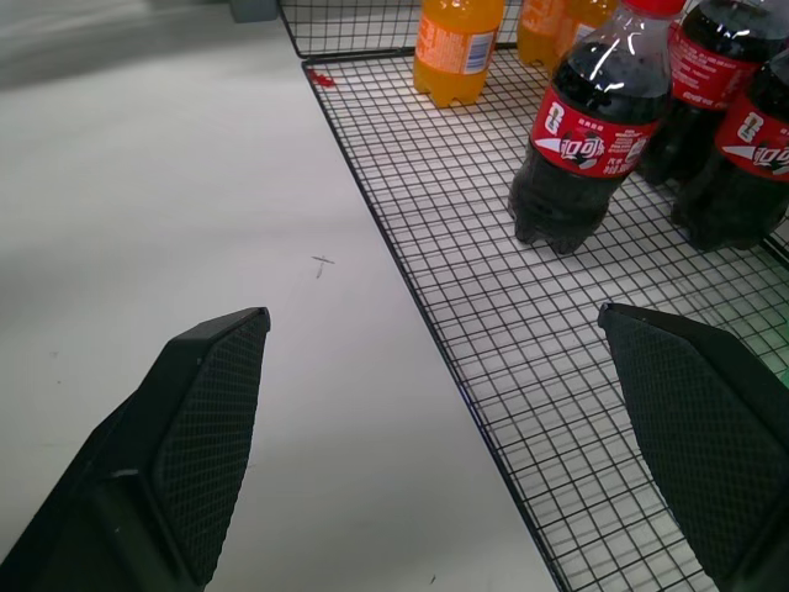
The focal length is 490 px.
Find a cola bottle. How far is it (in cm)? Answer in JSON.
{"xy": [589, 122], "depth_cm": 24.3}
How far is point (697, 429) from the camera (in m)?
0.072
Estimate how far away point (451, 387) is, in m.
0.245
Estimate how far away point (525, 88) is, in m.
0.430
